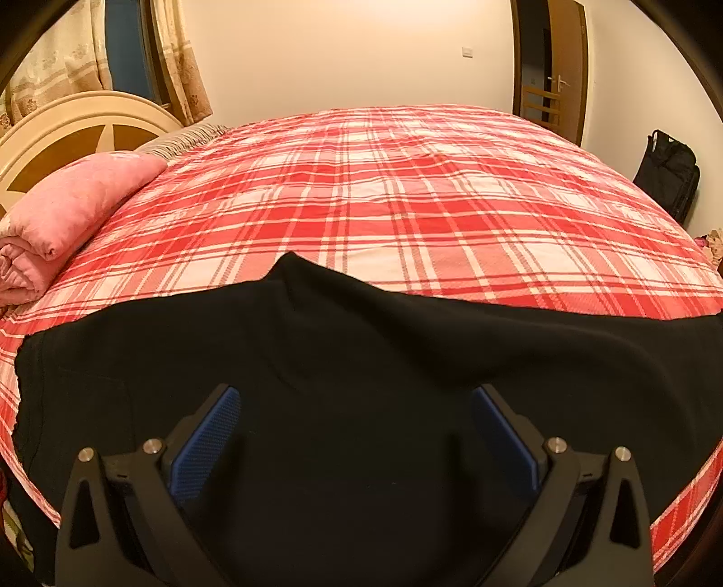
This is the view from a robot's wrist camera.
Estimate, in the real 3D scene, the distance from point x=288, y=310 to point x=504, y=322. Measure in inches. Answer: approx 5.0 inches
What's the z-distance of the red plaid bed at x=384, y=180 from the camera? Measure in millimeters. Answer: The camera is 359 millimeters from the red plaid bed at x=384, y=180.
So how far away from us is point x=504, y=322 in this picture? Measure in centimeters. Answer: 14.0 centimeters.
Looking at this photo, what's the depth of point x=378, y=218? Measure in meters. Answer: It's 0.282 meters away.
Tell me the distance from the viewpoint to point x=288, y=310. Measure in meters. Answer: Close to 0.165 meters.
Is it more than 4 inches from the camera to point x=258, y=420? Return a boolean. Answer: true
